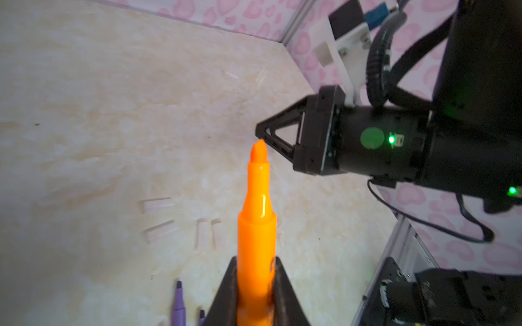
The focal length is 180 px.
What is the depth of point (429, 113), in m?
0.12
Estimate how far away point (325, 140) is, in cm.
13.7
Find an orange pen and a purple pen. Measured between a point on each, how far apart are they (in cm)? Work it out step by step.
Orange pen: at (249, 282), depth ~ 6.3 cm
Purple pen: at (180, 308), depth ~ 20.8 cm
Gap in the image plane ~ 14.4 cm
Depth gap = 20.8 - 6.3 = 14.5 cm
Straight-line distance = sqrt(gap in the image plane**2 + depth gap**2) = sqrt(14.4**2 + 14.5**2) = 20.4 cm
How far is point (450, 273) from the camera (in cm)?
29.8
